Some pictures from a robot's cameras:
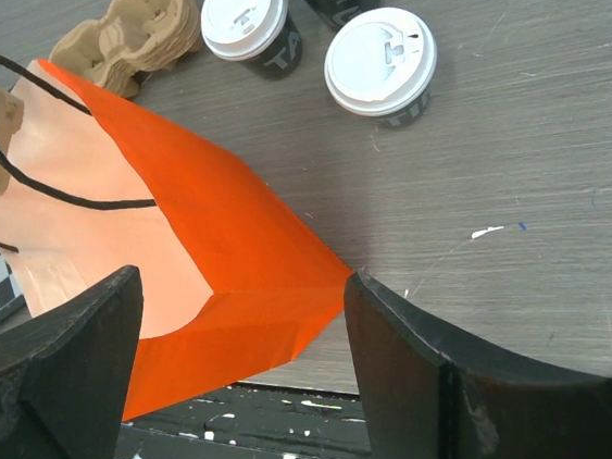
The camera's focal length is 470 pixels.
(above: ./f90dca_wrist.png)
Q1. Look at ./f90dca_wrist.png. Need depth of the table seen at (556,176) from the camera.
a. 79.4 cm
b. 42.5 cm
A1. b

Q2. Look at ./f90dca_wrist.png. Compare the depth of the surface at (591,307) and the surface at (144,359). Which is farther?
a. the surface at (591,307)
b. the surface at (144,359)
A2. a

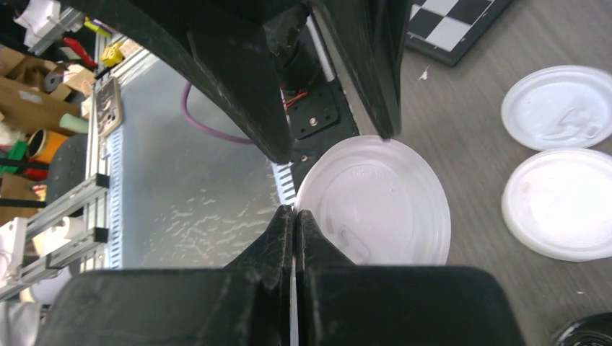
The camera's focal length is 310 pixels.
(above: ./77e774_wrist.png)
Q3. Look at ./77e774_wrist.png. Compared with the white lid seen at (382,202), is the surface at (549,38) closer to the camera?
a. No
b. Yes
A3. a

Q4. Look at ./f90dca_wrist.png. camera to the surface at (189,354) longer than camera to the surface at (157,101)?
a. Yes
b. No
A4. b

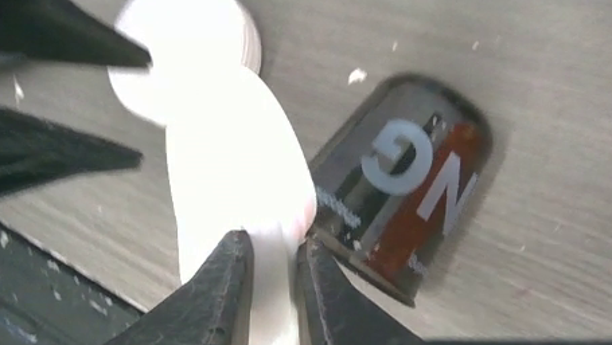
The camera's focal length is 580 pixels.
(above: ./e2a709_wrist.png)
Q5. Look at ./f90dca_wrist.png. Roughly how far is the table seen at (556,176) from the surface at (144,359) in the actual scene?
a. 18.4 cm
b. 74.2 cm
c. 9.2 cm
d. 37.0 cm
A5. d

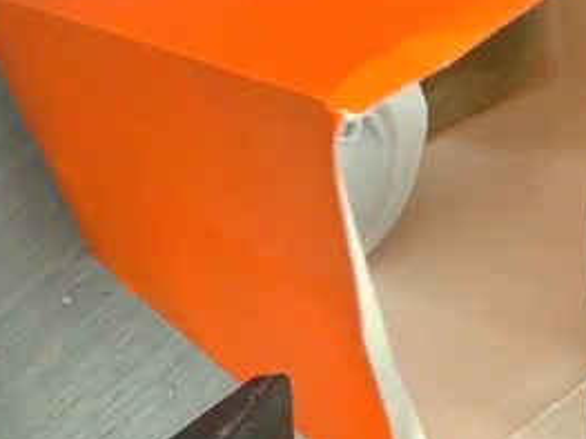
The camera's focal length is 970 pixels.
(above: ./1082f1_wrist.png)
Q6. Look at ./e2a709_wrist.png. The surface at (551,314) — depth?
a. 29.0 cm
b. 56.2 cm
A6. a

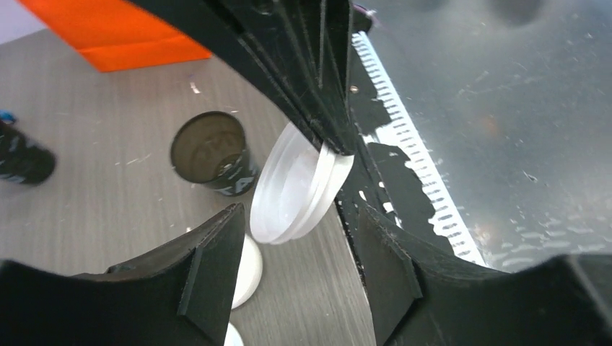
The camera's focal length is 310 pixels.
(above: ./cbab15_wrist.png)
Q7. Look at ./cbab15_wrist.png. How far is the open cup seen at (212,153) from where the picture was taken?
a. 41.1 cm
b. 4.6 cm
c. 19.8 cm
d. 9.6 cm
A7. a

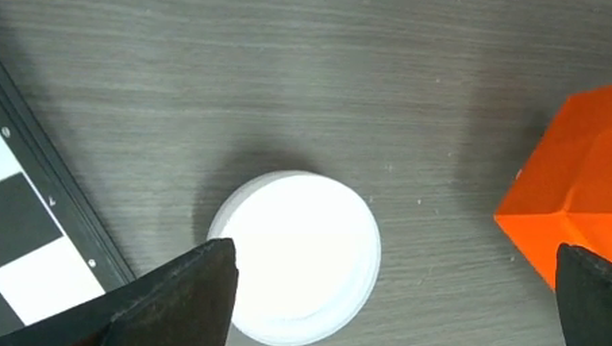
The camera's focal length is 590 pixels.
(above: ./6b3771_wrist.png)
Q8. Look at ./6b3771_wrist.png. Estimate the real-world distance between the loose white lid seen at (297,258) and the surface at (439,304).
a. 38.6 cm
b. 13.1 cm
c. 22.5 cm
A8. b

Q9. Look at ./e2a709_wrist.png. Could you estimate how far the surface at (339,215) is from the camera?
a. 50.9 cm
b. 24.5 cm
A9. b

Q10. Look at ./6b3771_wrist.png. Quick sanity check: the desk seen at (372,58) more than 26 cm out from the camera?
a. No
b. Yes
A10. b

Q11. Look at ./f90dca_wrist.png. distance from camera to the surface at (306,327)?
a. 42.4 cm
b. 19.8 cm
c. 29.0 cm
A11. a

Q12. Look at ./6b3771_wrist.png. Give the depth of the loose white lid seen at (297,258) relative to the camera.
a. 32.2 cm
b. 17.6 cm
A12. a

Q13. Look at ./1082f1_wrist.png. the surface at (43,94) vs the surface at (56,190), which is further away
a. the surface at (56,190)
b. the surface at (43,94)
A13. a

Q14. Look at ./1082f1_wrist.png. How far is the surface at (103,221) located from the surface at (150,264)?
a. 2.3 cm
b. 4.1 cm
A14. b

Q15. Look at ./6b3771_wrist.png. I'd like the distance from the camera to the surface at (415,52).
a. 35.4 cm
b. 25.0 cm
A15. a

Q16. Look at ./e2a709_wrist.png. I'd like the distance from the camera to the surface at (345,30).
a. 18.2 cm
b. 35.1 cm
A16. b

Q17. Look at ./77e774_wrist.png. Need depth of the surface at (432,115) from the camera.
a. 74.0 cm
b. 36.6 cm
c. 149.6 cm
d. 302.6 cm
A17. b

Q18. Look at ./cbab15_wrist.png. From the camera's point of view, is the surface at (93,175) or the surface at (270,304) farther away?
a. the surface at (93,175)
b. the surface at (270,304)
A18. a

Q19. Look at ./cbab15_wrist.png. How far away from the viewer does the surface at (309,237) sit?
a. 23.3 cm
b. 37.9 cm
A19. b

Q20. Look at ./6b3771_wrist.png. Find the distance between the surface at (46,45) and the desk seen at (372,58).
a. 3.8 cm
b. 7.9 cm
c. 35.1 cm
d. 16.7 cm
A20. d

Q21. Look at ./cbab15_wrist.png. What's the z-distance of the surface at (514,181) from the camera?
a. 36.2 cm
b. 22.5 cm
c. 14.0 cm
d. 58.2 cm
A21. a

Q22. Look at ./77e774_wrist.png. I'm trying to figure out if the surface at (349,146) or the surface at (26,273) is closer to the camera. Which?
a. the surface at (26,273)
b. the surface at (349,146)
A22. b

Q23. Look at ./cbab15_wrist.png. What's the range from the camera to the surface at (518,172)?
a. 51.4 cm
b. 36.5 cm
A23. b

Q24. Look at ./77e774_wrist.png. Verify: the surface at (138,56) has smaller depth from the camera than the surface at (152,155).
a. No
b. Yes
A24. a

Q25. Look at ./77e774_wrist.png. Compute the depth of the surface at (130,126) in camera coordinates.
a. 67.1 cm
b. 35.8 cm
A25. a

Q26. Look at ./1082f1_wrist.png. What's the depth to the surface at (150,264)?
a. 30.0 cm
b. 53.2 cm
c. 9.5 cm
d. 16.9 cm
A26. a

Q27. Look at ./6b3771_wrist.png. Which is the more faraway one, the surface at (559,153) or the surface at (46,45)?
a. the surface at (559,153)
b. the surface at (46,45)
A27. a

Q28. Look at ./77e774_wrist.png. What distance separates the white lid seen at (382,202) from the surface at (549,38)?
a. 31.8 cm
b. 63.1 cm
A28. a

